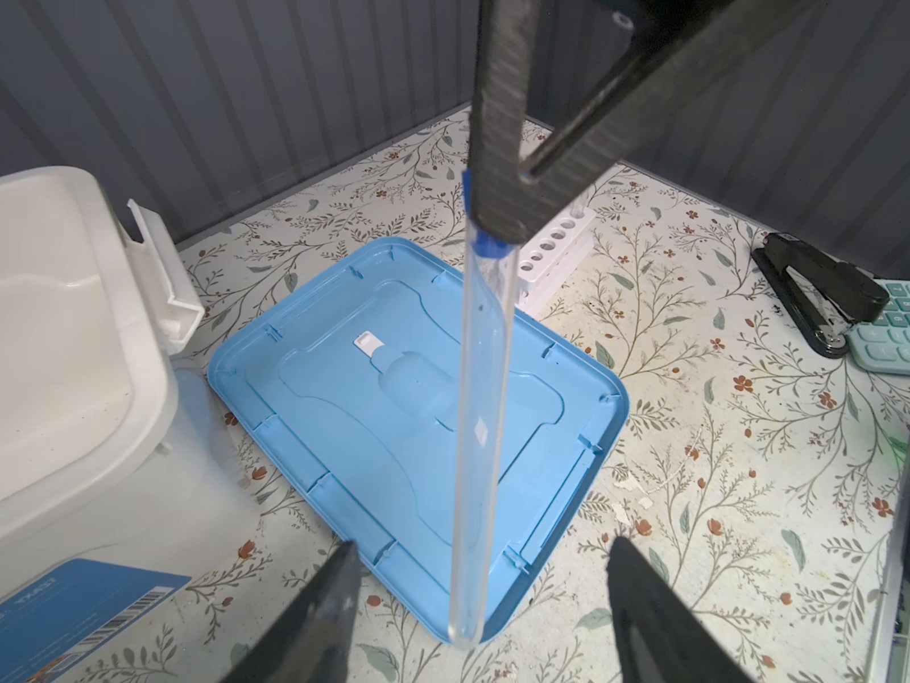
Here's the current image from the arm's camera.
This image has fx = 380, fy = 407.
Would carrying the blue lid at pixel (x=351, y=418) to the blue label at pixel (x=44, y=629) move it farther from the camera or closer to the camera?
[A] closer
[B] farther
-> [A] closer
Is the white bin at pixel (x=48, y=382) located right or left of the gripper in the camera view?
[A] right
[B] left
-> [B] left
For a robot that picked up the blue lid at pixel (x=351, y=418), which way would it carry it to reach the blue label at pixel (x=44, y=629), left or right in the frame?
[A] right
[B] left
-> [B] left
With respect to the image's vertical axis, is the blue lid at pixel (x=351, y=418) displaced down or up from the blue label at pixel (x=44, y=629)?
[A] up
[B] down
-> [A] up
